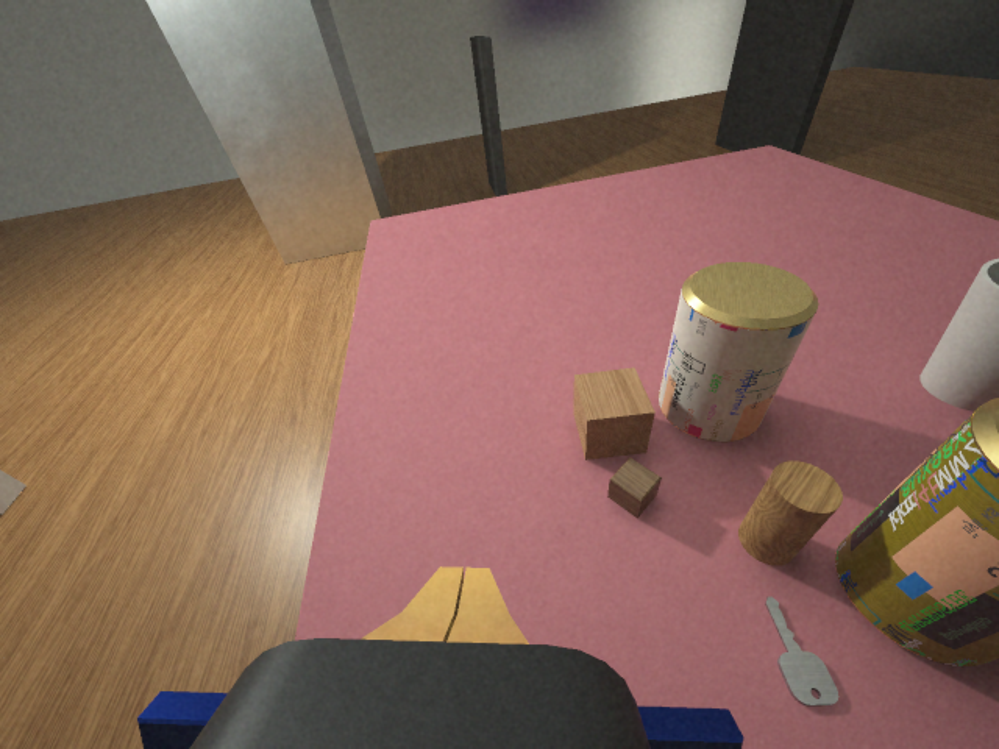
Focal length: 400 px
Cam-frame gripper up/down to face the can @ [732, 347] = Up
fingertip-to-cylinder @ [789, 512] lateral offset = 15.3 centimeters right
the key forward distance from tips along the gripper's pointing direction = 5.5 centimeters
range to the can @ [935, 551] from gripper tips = 19.2 centimeters
